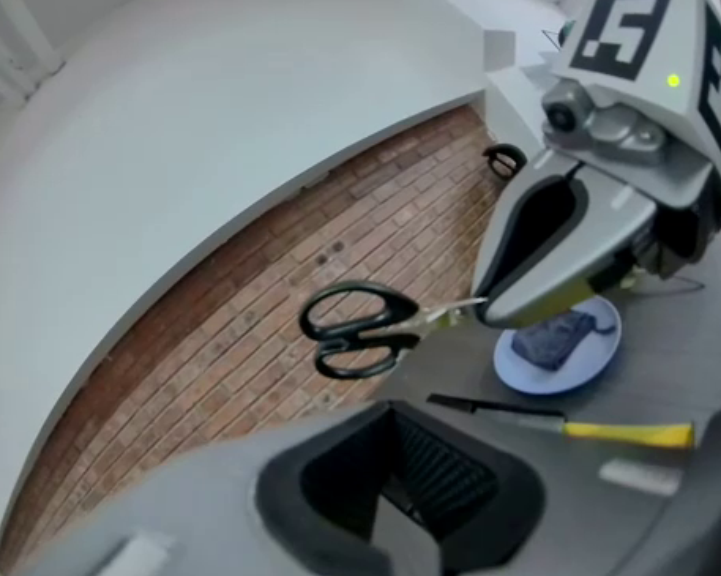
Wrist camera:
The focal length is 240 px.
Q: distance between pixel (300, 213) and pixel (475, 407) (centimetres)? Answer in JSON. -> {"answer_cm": 73.4}
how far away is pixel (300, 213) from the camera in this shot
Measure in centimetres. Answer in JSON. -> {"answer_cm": 77.1}
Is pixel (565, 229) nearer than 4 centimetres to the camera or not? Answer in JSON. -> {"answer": false}
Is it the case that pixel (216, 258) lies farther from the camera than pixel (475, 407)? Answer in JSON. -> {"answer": true}
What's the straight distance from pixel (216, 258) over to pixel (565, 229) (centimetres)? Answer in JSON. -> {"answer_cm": 82.5}
